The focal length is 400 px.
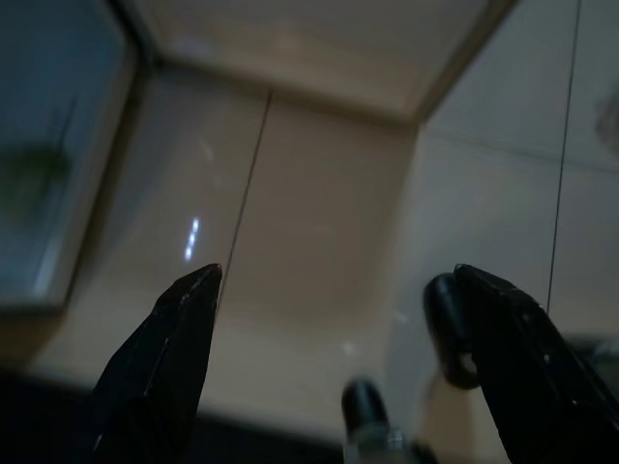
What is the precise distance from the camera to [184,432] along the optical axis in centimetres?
8.1

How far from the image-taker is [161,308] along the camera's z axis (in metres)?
0.082

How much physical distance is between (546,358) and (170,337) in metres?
0.070

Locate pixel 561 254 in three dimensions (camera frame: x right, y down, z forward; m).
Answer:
(0.443, 0.042, 0.698)

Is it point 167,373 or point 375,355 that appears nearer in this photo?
point 167,373

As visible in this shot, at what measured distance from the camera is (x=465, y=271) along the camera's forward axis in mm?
104

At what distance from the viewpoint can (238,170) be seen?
2.331 feet

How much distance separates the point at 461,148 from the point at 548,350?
2.343 ft

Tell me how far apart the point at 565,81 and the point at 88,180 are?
0.888 meters

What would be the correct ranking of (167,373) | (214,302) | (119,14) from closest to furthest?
1. (167,373)
2. (214,302)
3. (119,14)

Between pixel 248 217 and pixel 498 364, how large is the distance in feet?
2.059

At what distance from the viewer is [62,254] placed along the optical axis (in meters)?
0.581

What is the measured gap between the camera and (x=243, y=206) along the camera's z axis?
2.282 ft

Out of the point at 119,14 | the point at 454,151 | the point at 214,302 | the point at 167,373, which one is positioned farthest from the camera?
the point at 454,151

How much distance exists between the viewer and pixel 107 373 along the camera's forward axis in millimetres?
70

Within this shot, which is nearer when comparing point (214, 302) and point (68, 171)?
point (214, 302)

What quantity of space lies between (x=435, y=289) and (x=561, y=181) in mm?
334

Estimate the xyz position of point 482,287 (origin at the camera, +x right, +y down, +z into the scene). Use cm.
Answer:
(4.0, 1.3, 9.4)

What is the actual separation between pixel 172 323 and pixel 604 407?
0.077m

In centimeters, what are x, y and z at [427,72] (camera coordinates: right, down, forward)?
(15.3, -21.0, 52.3)

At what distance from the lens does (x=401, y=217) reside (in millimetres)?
696

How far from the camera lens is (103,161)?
658 millimetres
